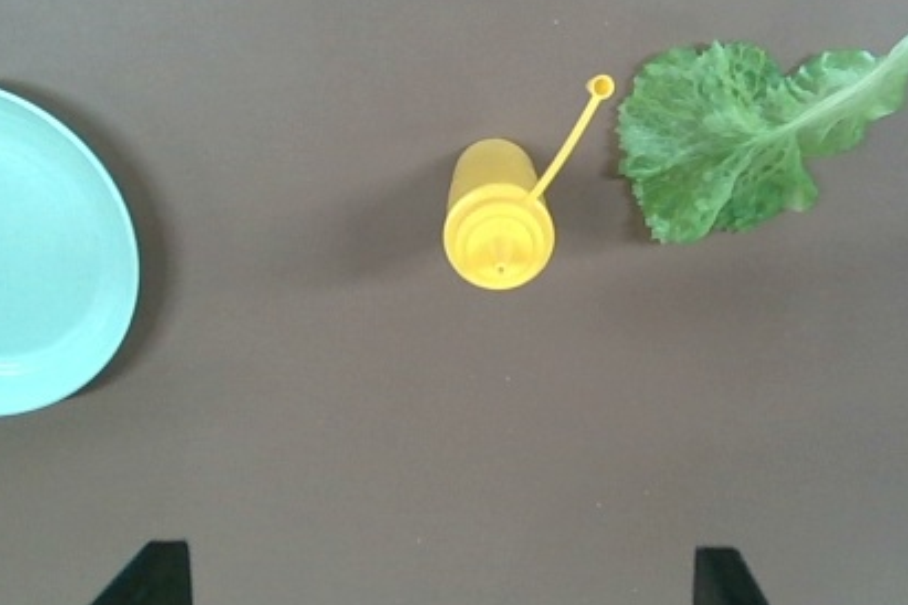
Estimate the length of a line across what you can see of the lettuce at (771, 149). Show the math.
True size ≈ 9.5 cm
Endpoints: (768, 54), (774, 215)
Size in pixels = sqrt((774 - 768)^2 + (215 - 54)^2) = 161 px
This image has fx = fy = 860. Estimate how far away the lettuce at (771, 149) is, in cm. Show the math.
Depth = focal length * true size / size in pixels = 860 * 9.5 / 161 = 50.7 cm
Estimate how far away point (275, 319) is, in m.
0.52
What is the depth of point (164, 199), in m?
0.50
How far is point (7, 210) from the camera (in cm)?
49.0
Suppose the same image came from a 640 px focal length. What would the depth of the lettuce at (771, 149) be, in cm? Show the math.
Depth = focal length * true size / size in pixels = 640 * 9.5 / 161 = 37.8 cm
